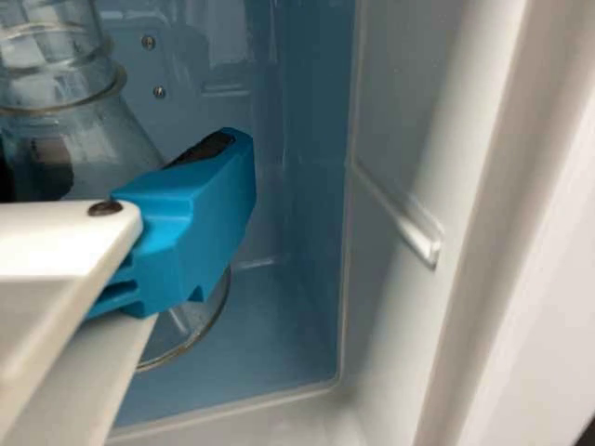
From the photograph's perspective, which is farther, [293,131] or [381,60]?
[293,131]

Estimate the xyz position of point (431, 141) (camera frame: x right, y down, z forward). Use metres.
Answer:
(0.038, -0.023, 0.112)

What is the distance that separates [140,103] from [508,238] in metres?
0.235

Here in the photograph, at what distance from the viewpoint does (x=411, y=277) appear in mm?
139

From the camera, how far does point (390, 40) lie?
12.7cm

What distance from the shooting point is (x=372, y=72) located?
14.3 centimetres

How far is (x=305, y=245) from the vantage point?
0.960ft

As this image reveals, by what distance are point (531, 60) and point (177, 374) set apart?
10.18 inches

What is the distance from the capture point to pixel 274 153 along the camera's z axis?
298 millimetres

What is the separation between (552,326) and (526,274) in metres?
0.014

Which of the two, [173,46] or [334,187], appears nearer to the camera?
[334,187]

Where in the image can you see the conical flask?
(56, 121)

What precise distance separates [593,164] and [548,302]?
0.120 feet

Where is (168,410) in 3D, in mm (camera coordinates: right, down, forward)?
(-76, 114, 248)

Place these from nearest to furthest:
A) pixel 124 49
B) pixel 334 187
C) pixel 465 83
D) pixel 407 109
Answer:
pixel 465 83 < pixel 407 109 < pixel 334 187 < pixel 124 49

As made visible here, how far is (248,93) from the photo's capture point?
0.891 ft

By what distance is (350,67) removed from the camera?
16.0cm

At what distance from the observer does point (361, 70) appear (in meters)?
0.151
